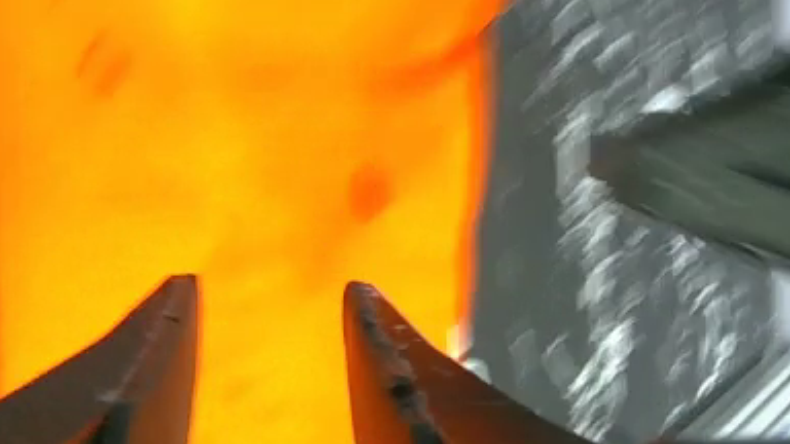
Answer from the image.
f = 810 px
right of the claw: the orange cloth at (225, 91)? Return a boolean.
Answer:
False
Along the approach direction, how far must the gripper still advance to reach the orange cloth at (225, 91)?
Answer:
Around 11.4 cm.
